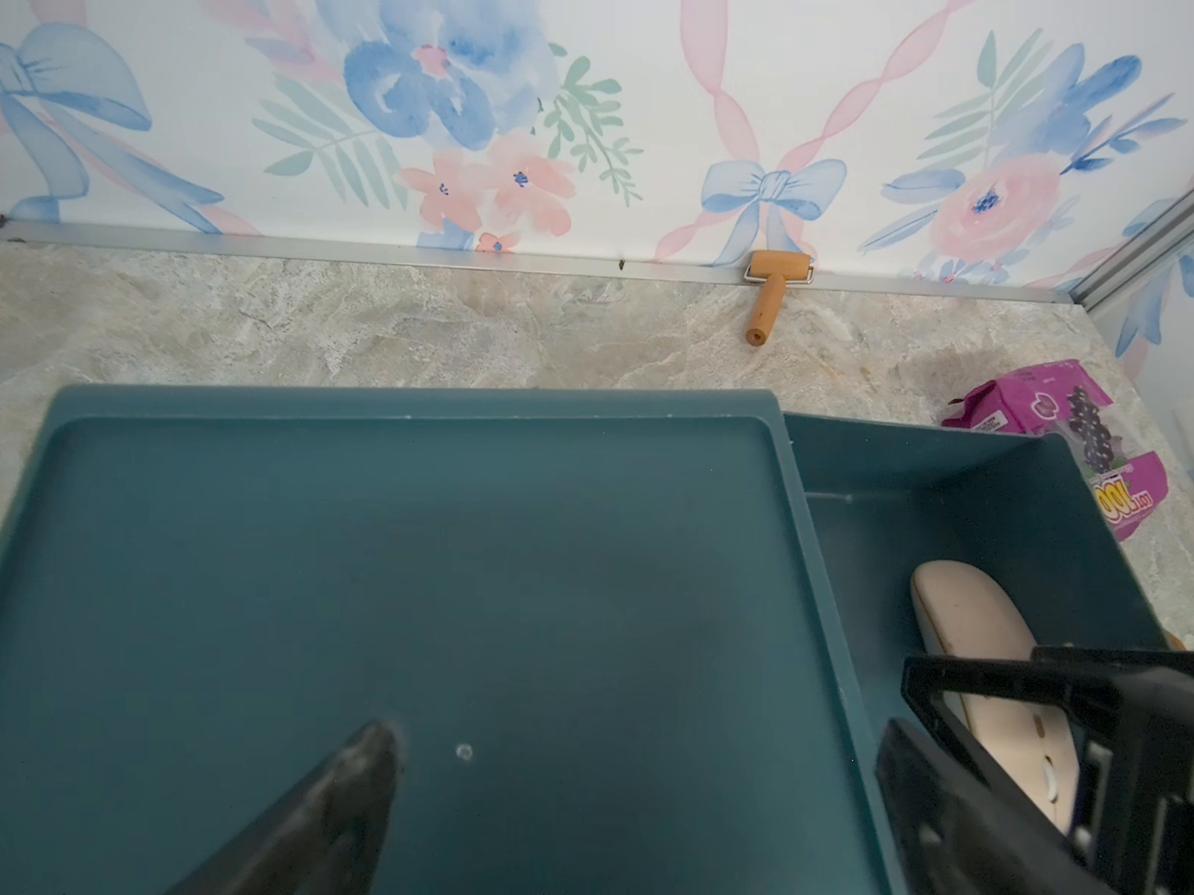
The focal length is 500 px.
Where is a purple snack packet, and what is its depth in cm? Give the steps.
Location: (1041, 399)
Endpoints: (991, 381), (1166, 494)
Size in pixels = √((1166 − 991)² + (494 − 381)²) = 208 px
True size ≈ 17.9 cm
Distance from the camera = focal length × true size ÷ size in pixels = 500 × 17.9 ÷ 208 = 43.0 cm
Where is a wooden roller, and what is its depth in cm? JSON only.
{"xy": [777, 268], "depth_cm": 52.0}
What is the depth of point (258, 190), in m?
0.407
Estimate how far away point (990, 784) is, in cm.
15.0
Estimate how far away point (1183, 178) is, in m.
0.552
